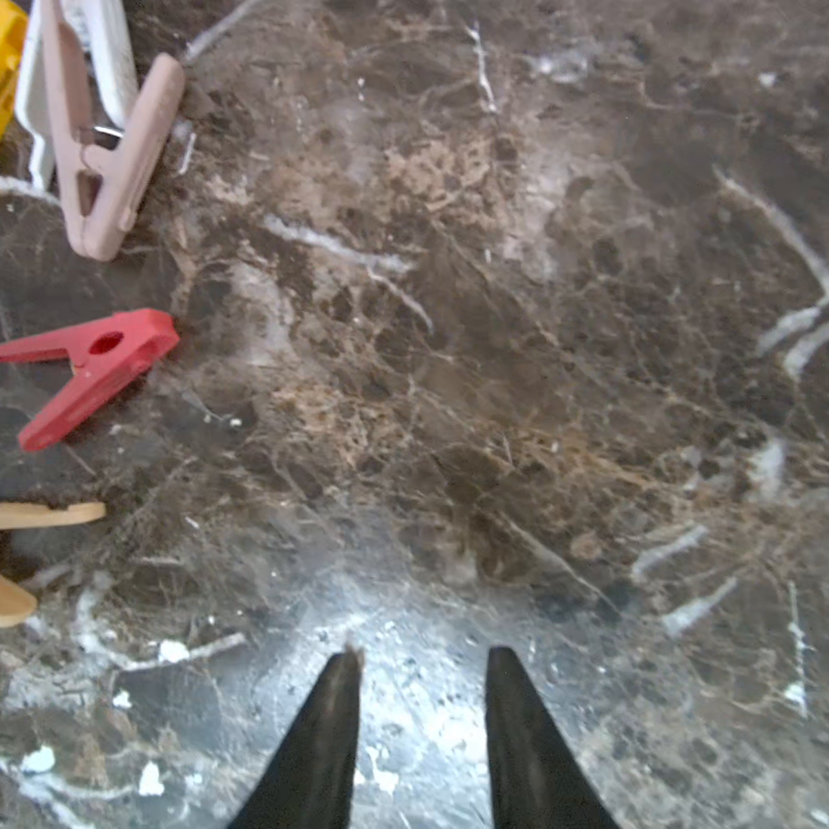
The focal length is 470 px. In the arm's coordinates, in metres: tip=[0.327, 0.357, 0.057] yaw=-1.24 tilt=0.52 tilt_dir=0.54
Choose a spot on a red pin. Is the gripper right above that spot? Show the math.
Red pin: at (112, 349)
Where the gripper would land: (439, 602)
Gap right in the picture ≈ -0.100 m
Gap up in the picture ≈ 0.070 m
Picture right, in the arm's axes = (cos(yaw), sin(yaw)) = (cos(-1.24), sin(-1.24)) = (0.325, -0.946)
Picture up, in the arm's axes = (-sin(yaw), cos(yaw)) = (0.946, 0.325)
Move = gap right · picture right + gap up · picture up = -0.100 · (0.325, -0.946) + 0.070 · (0.946, 0.325) = (0.034, 0.117) m
New position = tip + move = (0.327, 0.357) + (0.034, 0.117) = (0.361, 0.474) m
Distance to move = √(0.034² + 0.117²) = 0.122 m
Lined up (within 0.02 m)? 0.122 ≥ 0.02, so no
